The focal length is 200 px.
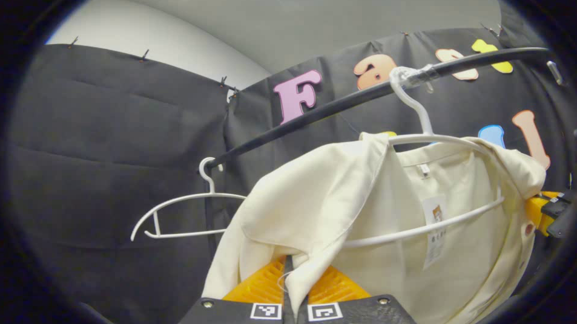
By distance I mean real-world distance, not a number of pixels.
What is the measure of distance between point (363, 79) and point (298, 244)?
2.952ft

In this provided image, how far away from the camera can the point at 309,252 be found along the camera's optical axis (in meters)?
0.117

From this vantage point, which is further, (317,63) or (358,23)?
(358,23)

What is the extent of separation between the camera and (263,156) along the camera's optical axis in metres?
0.945

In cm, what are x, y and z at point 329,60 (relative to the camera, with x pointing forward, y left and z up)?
(92.9, -22.7, 65.0)

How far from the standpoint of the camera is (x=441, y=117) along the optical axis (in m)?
0.501

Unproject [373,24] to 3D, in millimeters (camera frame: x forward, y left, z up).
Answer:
(1456, -930, 1735)

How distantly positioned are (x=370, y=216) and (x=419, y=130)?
25.06 inches

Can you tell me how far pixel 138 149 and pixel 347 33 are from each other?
2.329 meters

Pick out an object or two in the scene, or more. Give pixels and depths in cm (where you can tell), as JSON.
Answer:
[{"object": "white plastic hanger", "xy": [427, 138]}, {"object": "empty white hanger", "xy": [179, 216]}, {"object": "cream cotton shirt", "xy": [330, 210], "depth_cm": 12.8}, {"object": "black metal rail", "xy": [330, 104], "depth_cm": 24.5}]

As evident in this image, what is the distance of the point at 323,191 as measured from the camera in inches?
5.40

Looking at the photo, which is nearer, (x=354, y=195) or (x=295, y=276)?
(x=295, y=276)

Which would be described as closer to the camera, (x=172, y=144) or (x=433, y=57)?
(x=433, y=57)

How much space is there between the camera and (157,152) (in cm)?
75.5

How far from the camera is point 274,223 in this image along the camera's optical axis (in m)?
0.128

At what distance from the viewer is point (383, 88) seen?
0.654 ft

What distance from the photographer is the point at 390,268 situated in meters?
0.132

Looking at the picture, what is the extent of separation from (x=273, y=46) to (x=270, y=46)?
1.56 inches
